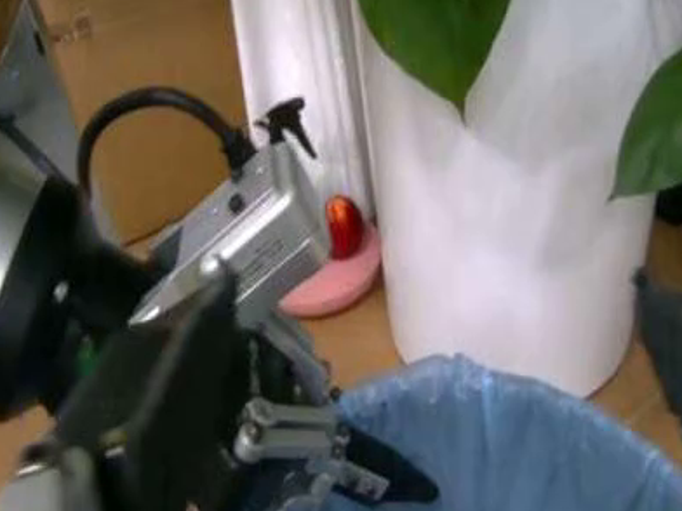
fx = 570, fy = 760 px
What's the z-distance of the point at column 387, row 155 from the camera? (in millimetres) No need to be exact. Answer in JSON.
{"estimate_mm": 663}
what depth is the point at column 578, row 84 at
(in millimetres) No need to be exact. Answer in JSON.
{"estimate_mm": 508}
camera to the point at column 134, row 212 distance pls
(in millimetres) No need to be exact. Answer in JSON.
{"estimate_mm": 1110}
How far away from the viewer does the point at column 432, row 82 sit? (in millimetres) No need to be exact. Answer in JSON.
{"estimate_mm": 450}
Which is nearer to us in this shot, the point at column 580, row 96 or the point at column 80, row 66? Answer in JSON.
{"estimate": "point at column 580, row 96"}
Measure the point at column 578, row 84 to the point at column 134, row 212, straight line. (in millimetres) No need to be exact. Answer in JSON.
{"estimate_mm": 862}
